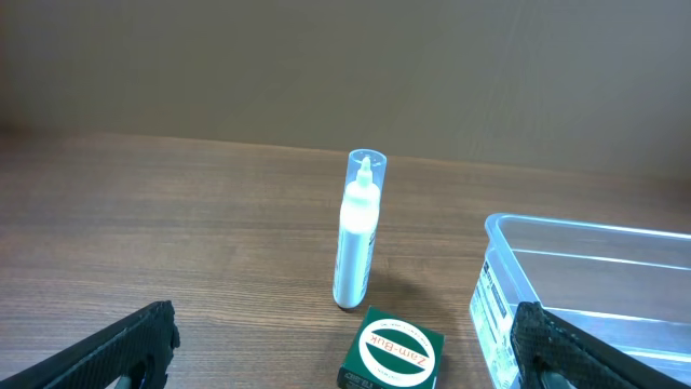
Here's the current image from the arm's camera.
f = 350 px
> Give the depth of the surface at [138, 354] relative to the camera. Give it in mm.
Estimated at 79 millimeters.
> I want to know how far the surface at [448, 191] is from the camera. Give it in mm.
I'd estimate 540 millimeters.
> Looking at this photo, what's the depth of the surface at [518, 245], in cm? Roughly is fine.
29 centimeters, roughly.
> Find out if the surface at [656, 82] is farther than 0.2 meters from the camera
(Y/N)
Y
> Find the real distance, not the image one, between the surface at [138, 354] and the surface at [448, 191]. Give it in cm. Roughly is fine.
About 51 centimeters.
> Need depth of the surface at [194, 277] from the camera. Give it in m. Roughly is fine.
The surface at [194, 277] sits about 0.33 meters away.
